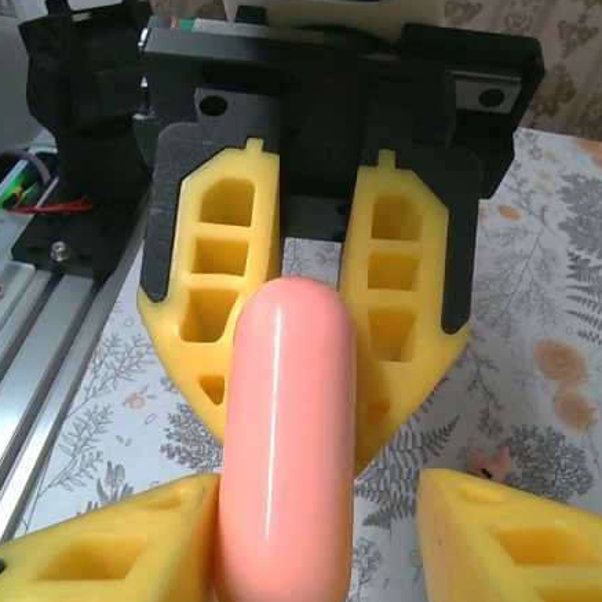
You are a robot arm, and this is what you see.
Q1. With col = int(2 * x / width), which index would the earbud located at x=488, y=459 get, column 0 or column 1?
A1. Column 1

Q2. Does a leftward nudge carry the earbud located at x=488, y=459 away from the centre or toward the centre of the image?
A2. Toward the centre

